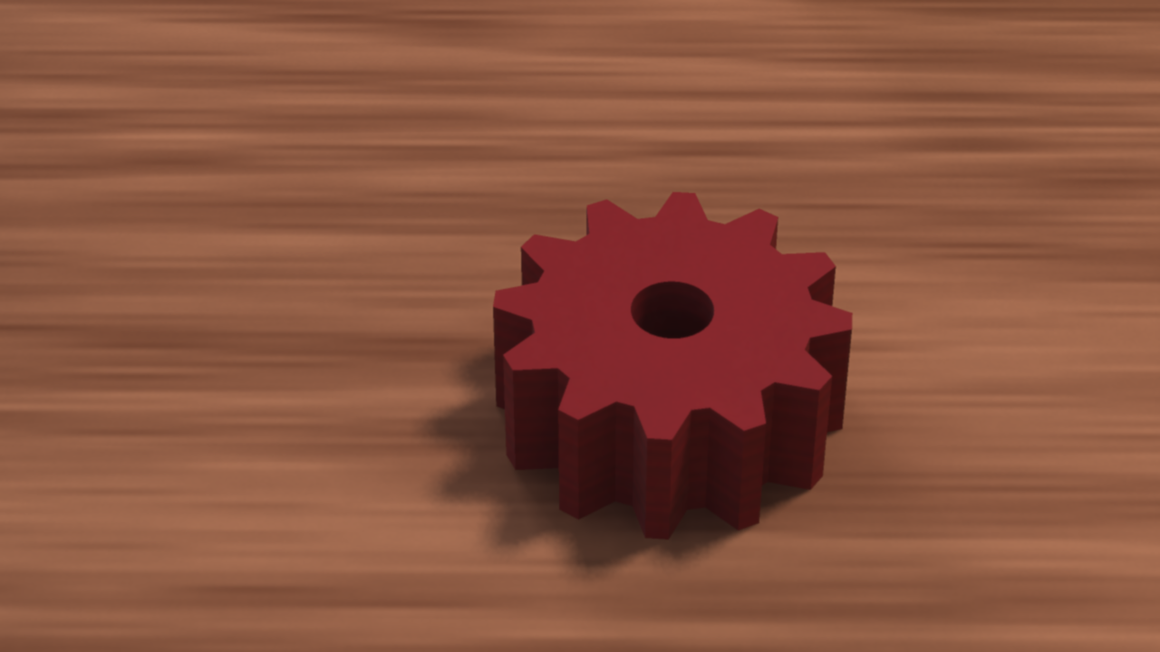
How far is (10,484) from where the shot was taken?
40.9cm

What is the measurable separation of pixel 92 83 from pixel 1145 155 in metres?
0.19

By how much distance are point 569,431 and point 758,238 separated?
48 mm

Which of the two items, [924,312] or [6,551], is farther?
[924,312]

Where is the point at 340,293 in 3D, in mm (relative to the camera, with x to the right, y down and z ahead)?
(-39, -5, 440)

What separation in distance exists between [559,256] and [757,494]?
4.9 cm

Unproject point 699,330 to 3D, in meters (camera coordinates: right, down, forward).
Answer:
(0.018, 0.001, 0.415)

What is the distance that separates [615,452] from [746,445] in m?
0.02

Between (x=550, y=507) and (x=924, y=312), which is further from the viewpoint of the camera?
(x=924, y=312)

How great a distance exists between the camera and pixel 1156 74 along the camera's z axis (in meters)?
0.48

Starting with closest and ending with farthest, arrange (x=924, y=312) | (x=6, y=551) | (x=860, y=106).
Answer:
1. (x=6, y=551)
2. (x=924, y=312)
3. (x=860, y=106)

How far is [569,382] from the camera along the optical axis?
1.294 feet

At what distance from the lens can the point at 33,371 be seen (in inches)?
16.81

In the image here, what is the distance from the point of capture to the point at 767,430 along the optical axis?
15.78 inches

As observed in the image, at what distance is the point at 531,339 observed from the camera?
401 mm

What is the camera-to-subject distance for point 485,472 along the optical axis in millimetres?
411

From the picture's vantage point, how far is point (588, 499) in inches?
15.84

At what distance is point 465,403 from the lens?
16.60 inches

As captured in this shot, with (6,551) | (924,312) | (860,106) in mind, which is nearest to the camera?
(6,551)

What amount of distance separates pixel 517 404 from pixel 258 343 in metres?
0.05

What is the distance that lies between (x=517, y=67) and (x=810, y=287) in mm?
96

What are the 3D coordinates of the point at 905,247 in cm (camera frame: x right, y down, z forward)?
(5.4, -1.3, 44.8)

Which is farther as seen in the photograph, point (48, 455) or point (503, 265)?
point (503, 265)
